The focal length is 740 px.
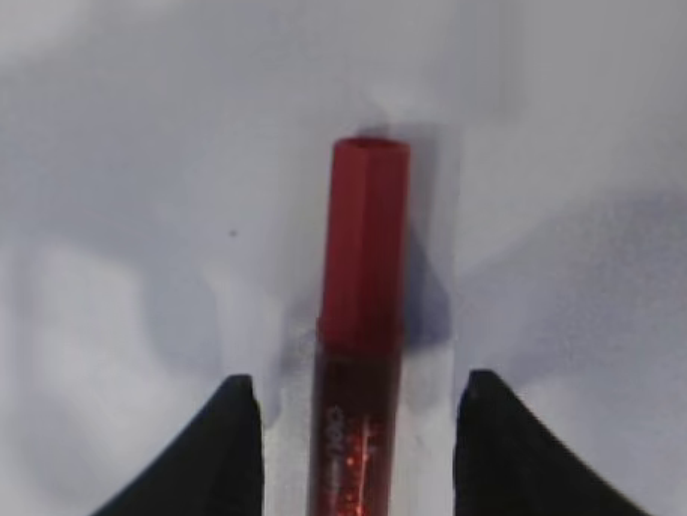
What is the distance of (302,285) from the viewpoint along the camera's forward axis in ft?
0.40

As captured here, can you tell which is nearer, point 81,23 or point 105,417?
point 81,23

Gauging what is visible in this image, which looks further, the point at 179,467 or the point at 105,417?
the point at 105,417

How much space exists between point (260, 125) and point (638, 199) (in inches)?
2.34

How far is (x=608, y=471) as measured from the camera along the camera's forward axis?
0.13m

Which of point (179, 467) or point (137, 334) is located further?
point (137, 334)

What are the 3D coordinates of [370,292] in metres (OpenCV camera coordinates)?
(0.004, 0.005, 0.110)

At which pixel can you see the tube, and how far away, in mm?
(360, 405), 115 mm

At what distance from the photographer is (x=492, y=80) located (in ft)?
0.36

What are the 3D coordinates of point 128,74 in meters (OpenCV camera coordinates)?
(-0.032, -0.028, 0.112)

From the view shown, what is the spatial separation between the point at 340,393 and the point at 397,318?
0.048 ft

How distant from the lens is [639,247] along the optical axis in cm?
11.6

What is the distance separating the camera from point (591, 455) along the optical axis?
0.422 feet

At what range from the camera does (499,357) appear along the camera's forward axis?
4.86 inches

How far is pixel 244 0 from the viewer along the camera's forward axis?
0.11m

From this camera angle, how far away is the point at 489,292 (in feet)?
0.39

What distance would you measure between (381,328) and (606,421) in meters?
0.04
